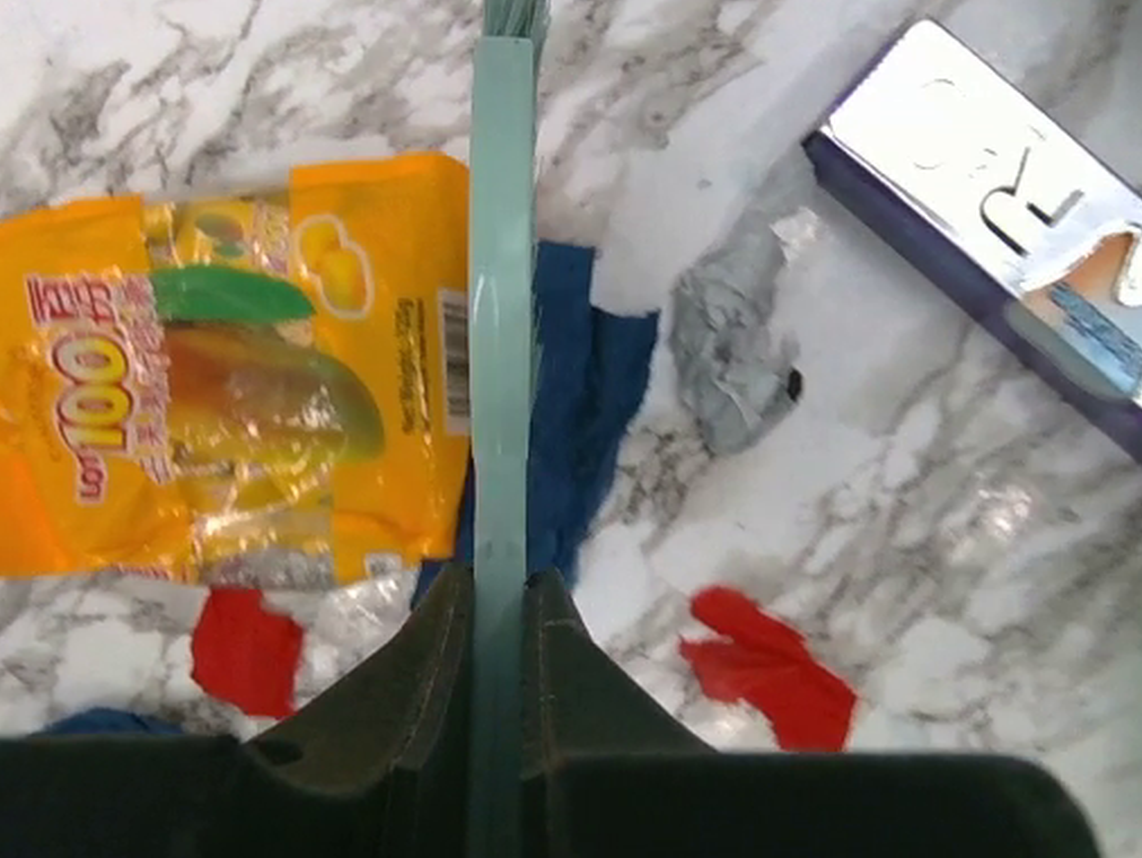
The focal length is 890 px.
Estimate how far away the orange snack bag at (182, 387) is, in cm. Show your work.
Actual size ≈ 12.7 cm
Endpoints: (155, 201), (212, 583)
Size in pixels = √((212 − 155)² + (583 − 201)²) = 386 px
Distance from the camera = focal length × actual size ÷ size in pixels = 890 × 12.7 ÷ 386 = 29.3 cm
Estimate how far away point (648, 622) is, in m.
0.343
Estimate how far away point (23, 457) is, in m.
0.299
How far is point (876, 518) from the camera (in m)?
0.329
